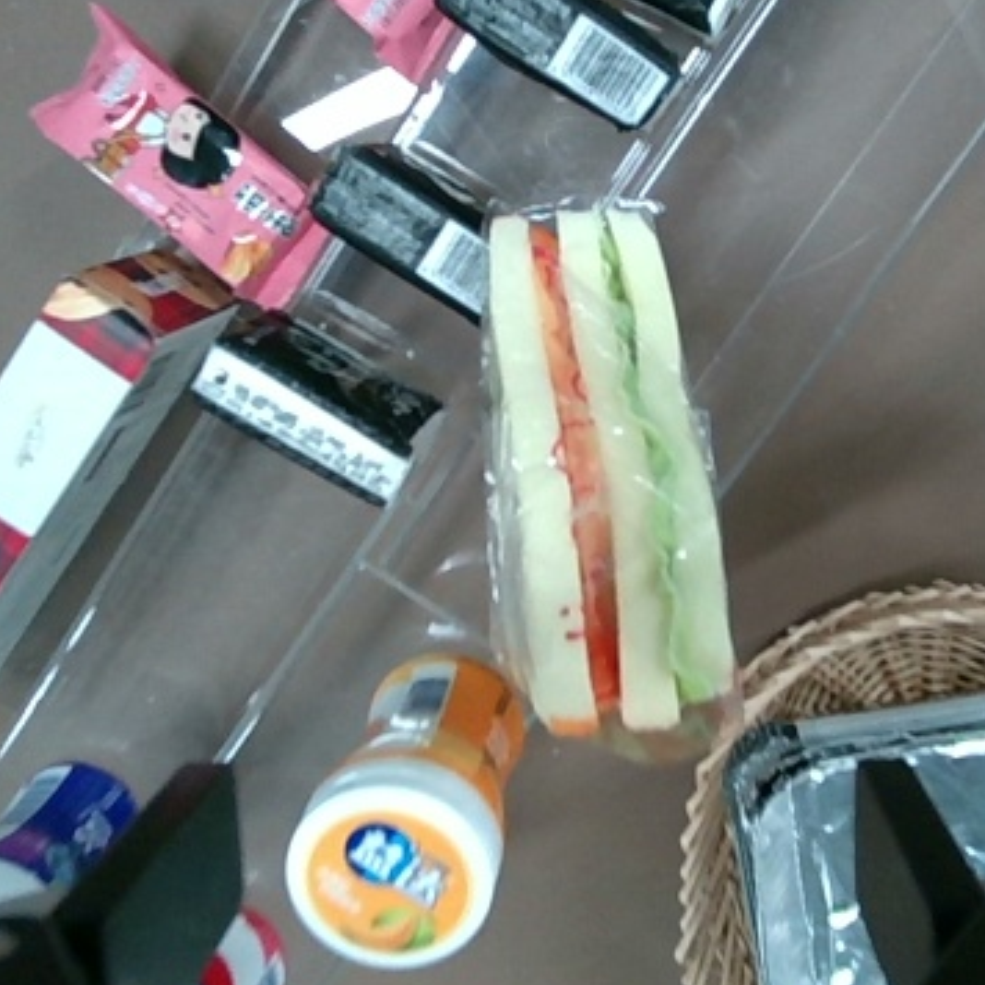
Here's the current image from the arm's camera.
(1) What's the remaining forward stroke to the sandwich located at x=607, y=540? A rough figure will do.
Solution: 10 cm
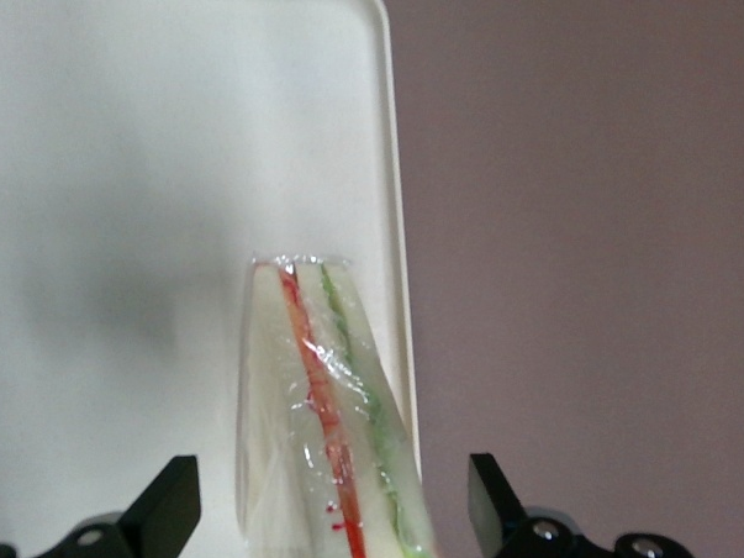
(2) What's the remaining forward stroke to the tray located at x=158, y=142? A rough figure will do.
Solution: 9 cm
